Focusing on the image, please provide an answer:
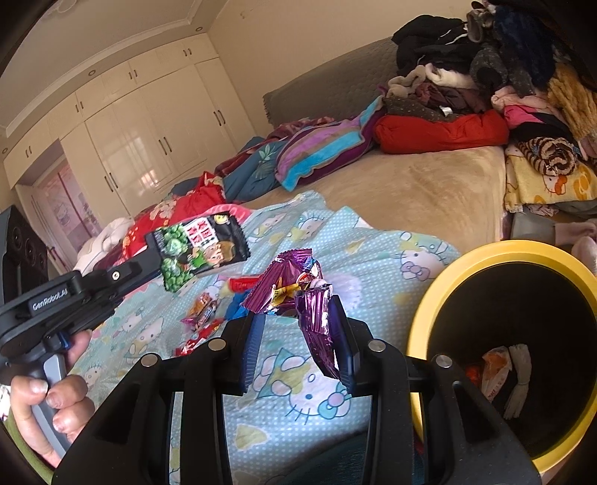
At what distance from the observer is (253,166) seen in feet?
3.104

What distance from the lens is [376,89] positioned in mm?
1146

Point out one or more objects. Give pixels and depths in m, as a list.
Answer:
- cartoon-cat blanket (373, 243): 0.333 m
- yellow-rimmed bin (429, 299): 0.197 m
- crumpled purple wrapper (295, 287): 0.109 m

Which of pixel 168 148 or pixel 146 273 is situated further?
pixel 168 148

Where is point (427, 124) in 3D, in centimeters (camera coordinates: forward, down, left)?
(58.3, -39.3, -42.8)

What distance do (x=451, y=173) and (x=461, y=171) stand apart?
0.033m

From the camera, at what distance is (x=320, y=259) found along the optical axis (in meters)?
0.367

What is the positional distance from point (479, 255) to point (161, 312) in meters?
0.583

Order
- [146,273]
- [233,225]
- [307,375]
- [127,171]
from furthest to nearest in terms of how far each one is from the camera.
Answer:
[127,171], [307,375], [233,225], [146,273]

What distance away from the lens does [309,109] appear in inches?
65.45

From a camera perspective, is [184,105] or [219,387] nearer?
[219,387]

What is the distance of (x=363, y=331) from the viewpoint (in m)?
0.084

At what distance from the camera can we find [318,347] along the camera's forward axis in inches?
3.68

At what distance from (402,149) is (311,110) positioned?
4.200ft

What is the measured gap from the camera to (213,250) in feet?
0.523

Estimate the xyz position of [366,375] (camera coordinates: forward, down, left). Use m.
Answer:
(0.065, 0.043, -0.023)

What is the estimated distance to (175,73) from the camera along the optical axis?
6.514 ft

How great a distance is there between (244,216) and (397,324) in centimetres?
55.9
